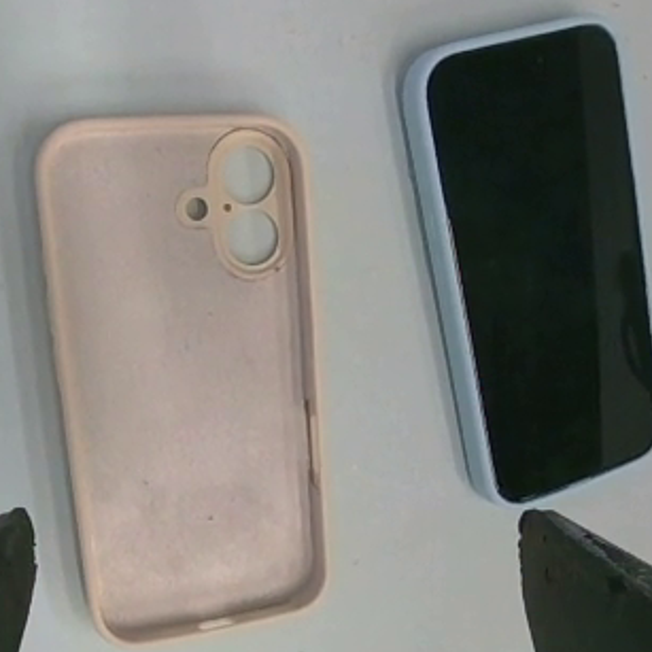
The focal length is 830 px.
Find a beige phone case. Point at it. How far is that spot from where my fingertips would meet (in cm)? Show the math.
Where the fingertips would meet: pixel (273, 530), depth ≈ 14.9 cm
Beige phone case: pixel (183, 340), depth ≈ 24.6 cm
Ahead = object depth − fingertip depth = 24.6 − 14.9 = 9.7 cm
Right of the fingertips ≈ -2.8 cm
Down from the fingertips ≈ -4.5 cm
Total distance = √(ahead² + right² + down²) = √(9.7² + (-2.8)² + (-4.5)²) = 11.1 cm
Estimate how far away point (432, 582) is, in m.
0.293
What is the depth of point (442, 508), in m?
0.288
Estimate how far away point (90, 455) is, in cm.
24.4
